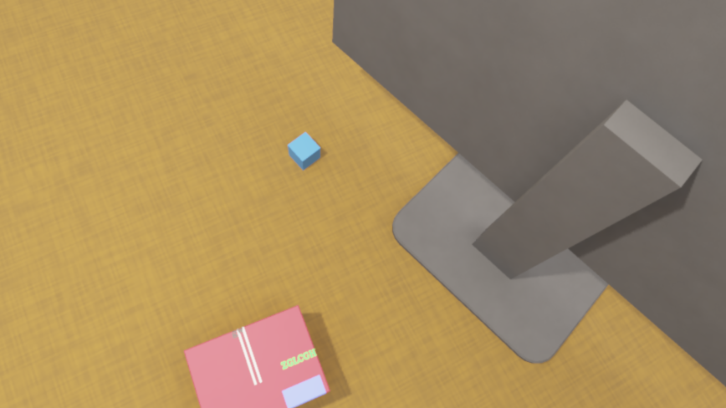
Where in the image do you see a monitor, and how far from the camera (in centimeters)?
[531, 115], 37.5 centimeters

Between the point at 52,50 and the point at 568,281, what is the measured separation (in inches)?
25.54

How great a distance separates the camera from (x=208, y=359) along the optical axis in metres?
0.436

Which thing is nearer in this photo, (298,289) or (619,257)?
(619,257)

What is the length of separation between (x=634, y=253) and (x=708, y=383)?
0.248 metres

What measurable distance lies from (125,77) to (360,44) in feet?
0.972

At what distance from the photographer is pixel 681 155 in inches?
11.44

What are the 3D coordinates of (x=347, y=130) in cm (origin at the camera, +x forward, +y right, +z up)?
(59.2, -1.8, 8.6)

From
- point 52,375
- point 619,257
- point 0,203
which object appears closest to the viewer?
point 619,257

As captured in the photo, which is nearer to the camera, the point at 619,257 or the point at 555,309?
the point at 619,257

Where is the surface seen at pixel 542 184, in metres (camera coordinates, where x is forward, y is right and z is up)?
(0.377, 0.136, 0.015)

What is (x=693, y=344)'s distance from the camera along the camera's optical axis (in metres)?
0.424

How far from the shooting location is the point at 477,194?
1.862ft

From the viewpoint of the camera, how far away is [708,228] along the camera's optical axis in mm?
326

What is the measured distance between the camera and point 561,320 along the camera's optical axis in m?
0.526

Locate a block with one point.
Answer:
(304, 150)

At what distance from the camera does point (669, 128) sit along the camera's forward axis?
29.4 cm

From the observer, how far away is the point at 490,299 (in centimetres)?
52.8

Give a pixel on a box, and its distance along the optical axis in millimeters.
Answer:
(258,368), 437 millimeters

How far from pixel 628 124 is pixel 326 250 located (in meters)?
0.329
